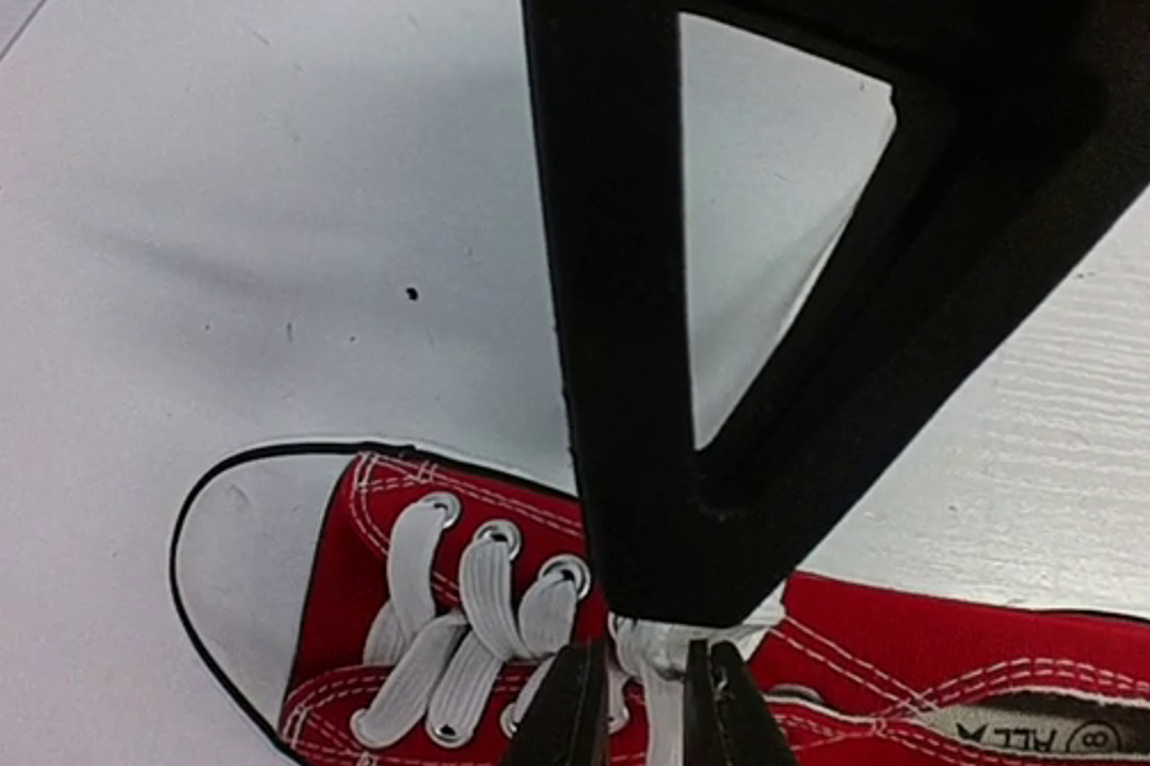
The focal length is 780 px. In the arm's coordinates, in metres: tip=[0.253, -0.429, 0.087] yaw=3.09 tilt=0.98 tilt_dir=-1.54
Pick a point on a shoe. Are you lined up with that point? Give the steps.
Shoe: pixel (382, 597)
Spot straight below the gripper: (701, 677)
Offset right in the image ≈ -0.063 m
Offset up in the image ≈ 0.013 m
Image right, in the arm's axes = (cos(yaw), sin(yaw)) = (cos(3.09), sin(3.09)) = (-0.999, 0.052)
Image up, in the arm's axes = (-sin(yaw), cos(yaw)) = (-0.052, -0.999)
Move = offset right × image right + offset up × image up = -0.063 × (-0.999, 0.052) + 0.013 × (-0.052, -0.999) = (0.062, -0.016) m
Target = tip + move = (0.253, -0.429) + (0.062, -0.016) = (0.315, -0.445) m
Distance to move = √(0.062² + (-0.016)²) = 0.064 m
Lined up (within 0.02 m)? 0.064 ≥ 0.02, so no
